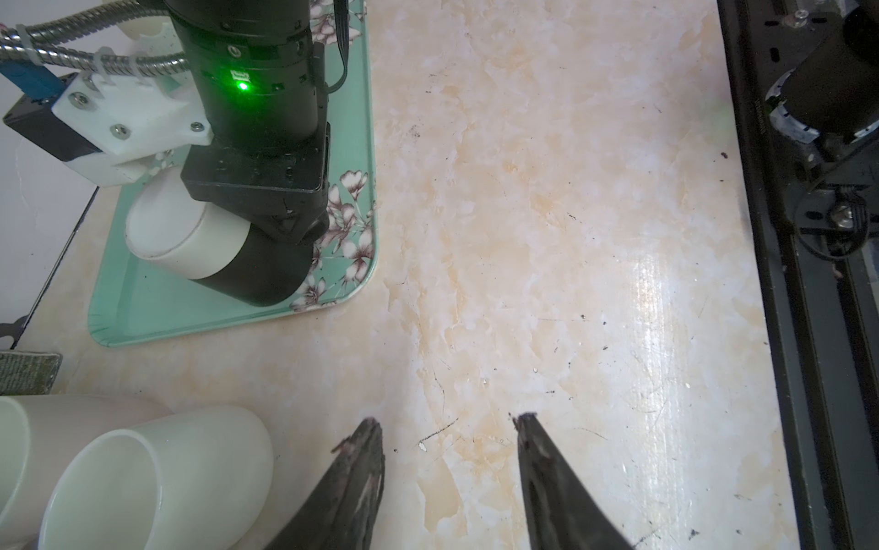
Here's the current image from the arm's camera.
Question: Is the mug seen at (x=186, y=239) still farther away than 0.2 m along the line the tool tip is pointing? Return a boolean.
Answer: False

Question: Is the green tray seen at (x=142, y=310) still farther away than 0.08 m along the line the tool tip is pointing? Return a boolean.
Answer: True

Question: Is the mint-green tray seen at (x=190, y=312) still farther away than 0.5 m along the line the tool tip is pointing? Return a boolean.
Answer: False

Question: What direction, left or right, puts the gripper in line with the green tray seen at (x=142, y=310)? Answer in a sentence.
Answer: To reach the green tray seen at (x=142, y=310), the hand has to go left.

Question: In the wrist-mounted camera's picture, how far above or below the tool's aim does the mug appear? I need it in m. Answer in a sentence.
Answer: The up/down offset of the mug from the tool axis, in the gripper's frame, is 0.013 m up.

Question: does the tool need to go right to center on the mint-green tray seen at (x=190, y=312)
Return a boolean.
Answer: False

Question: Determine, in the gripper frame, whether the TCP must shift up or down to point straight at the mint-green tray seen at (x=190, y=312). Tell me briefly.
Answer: You'd move down.

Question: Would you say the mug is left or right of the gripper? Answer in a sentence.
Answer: With the gripper as reference, the mug sits to the left.

